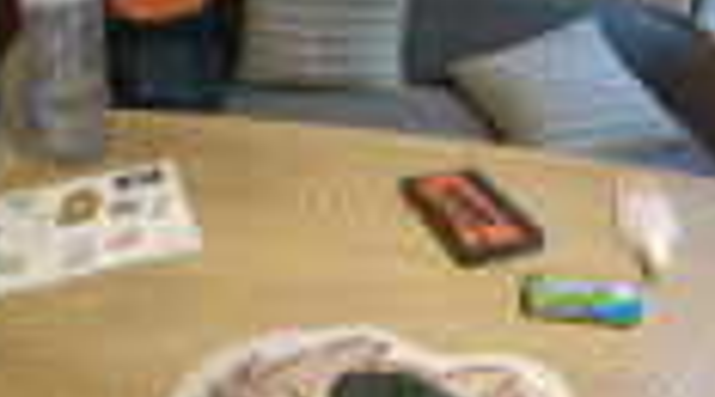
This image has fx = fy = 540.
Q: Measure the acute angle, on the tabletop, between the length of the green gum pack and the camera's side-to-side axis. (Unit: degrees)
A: 12
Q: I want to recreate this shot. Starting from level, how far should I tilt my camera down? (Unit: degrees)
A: 31
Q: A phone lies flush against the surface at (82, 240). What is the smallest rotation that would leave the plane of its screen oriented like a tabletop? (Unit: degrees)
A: 0
